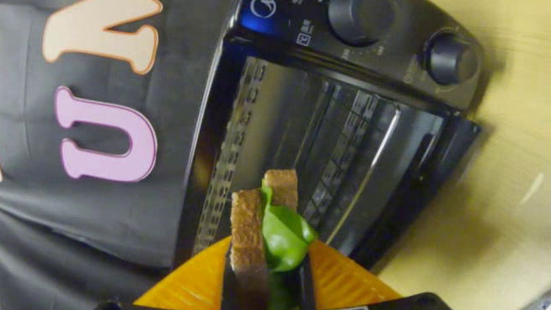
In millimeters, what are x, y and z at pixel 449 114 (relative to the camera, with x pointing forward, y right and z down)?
(161, 120, -29)

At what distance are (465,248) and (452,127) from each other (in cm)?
12.3

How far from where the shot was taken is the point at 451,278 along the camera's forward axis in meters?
0.185

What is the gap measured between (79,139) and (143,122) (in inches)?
8.39

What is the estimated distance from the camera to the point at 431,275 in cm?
20.8

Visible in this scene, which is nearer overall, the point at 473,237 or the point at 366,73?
the point at 366,73

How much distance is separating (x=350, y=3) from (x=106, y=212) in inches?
36.14

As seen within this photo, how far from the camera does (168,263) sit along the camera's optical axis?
875 millimetres

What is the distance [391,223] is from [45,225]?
3.688 feet

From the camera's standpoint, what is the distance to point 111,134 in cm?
63.2

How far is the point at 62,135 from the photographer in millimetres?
602

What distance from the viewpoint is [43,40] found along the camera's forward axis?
44.7 cm

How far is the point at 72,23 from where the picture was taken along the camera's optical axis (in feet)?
1.466

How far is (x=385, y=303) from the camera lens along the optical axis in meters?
0.069

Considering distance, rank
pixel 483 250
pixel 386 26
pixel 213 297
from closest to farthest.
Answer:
pixel 213 297 → pixel 386 26 → pixel 483 250

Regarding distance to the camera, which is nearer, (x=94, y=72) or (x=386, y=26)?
(x=386, y=26)

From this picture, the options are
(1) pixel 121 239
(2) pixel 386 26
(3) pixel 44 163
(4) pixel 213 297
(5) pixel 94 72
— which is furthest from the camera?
(1) pixel 121 239

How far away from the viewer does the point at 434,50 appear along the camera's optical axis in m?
0.127

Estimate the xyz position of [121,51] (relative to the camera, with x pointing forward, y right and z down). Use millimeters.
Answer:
(520, -354, -264)

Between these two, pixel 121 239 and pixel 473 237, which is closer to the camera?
pixel 473 237

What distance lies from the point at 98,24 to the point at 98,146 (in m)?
0.370

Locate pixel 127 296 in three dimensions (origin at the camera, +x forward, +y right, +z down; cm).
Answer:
(76.0, -51.7, 60.2)

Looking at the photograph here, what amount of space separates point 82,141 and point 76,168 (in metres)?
0.115
